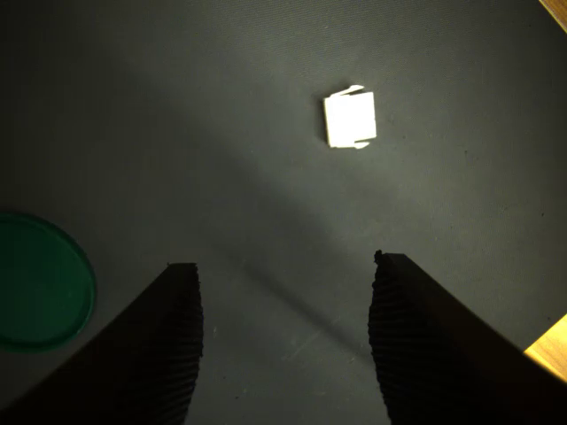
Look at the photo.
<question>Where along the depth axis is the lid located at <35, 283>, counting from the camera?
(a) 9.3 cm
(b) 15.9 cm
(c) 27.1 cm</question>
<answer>(c)</answer>
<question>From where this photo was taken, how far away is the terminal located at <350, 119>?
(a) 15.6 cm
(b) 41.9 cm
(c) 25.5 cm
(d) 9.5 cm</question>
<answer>(c)</answer>
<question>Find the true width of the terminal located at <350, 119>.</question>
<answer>2.3 cm.</answer>
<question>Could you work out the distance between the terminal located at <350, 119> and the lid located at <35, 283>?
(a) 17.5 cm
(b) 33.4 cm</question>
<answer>(a)</answer>
